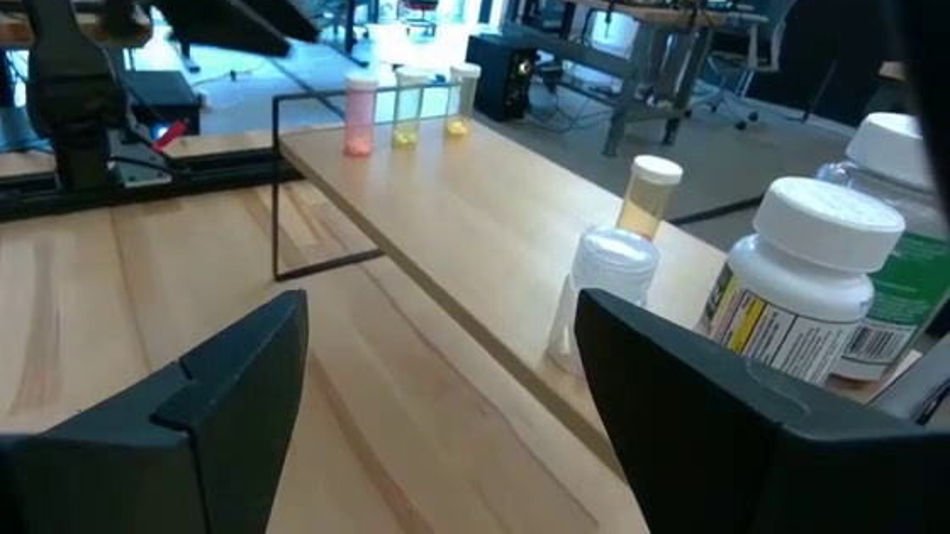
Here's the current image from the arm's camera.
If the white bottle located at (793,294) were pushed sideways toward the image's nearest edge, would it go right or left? Right.
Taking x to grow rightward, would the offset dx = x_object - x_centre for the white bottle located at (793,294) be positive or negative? Positive.
